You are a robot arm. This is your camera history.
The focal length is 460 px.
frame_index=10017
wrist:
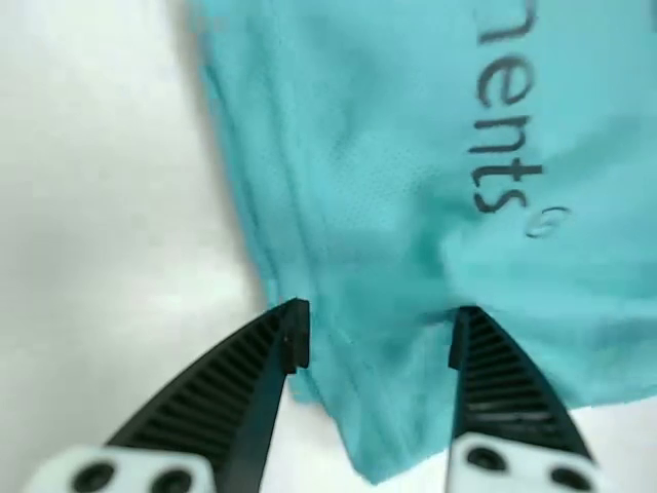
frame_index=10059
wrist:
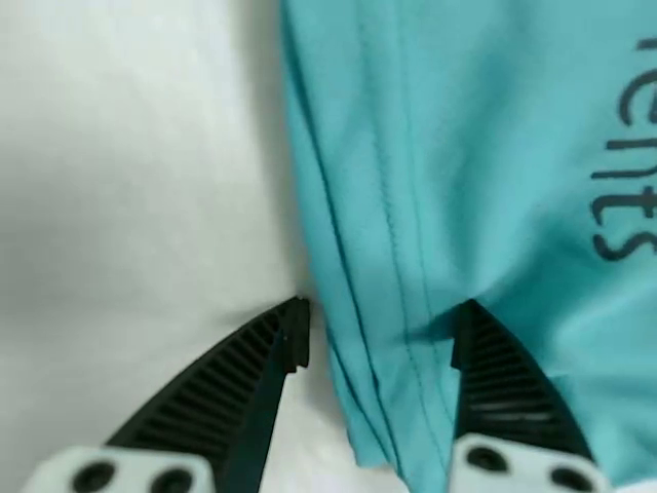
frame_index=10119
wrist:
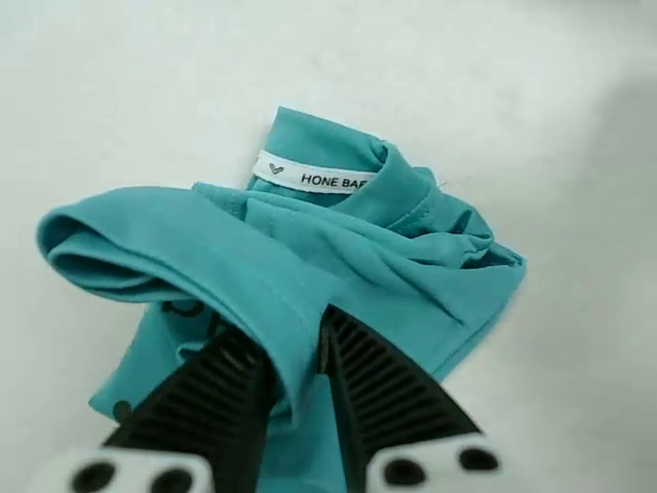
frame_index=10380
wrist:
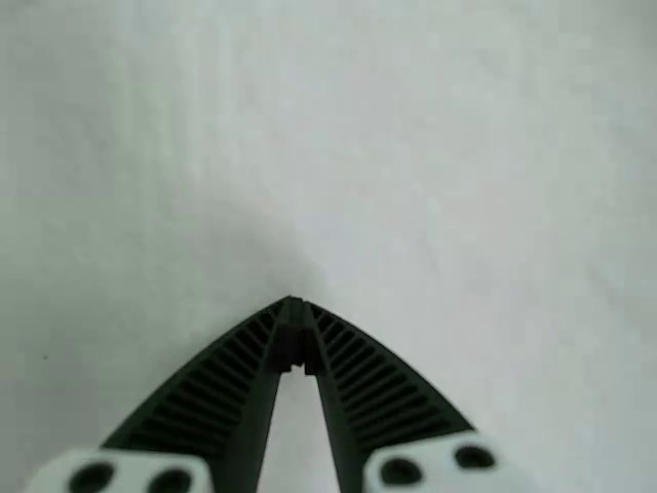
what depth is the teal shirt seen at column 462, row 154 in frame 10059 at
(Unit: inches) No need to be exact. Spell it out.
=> four inches
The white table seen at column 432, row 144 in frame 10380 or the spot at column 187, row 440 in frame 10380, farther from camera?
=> the white table seen at column 432, row 144 in frame 10380
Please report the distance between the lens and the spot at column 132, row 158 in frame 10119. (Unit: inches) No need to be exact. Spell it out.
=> nine inches
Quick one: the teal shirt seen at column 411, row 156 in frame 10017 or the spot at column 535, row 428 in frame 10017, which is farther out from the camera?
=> the teal shirt seen at column 411, row 156 in frame 10017
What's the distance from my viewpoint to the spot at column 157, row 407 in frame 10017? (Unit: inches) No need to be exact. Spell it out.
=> three inches
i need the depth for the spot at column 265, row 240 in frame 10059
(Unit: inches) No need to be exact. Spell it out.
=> five inches
